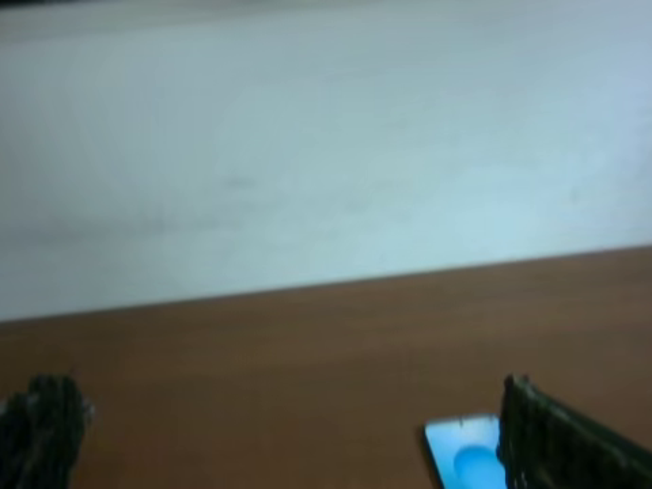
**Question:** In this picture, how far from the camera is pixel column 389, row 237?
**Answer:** 62.1 centimeters

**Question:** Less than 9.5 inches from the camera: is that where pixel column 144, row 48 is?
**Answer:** no

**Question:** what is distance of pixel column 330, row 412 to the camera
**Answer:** 45.8 centimeters

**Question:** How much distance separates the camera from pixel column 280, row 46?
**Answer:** 48.0 centimeters

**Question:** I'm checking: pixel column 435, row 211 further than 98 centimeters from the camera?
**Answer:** no

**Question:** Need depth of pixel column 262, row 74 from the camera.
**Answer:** 49.1 centimeters

